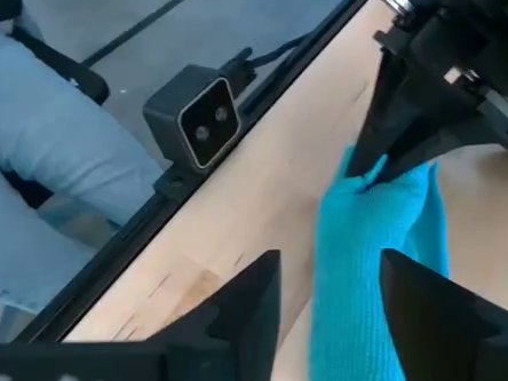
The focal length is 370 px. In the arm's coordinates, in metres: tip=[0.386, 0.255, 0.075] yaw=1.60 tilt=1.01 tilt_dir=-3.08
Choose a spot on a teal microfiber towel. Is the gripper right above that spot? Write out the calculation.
Teal microfiber towel: pixel (380, 216)
Spot straight below the gripper: (331, 336)
Error right in the image: about 0.027 m
Error up in the image: about 0.056 m
Image right, in the arm's axes = (cos(yaw), sin(yaw)) = (cos(1.60), sin(1.60)) = (-0.029, 1.000)
Image up, in the arm's axes = (-sin(yaw), cos(yaw)) = (-1.000, -0.029)
Move = error right * image right + error up * image up = 0.027 * (-0.029, 1.000) + 0.056 * (-1.000, -0.029) = (-0.057, 0.025) m
New position = tip + move = (0.386, 0.255) + (-0.057, 0.025) = (0.329, 0.280) m
Distance to move = sqrt((-0.057)^2 + 0.025^2) = 0.062 m
Lined up (within 0.02 m)? 0.062 >= 0.02, so no
